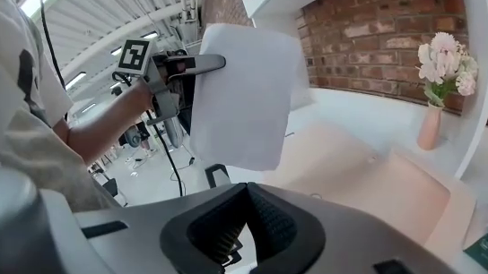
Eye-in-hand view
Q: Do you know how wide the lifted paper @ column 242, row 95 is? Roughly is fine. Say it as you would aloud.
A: nineteen centimetres
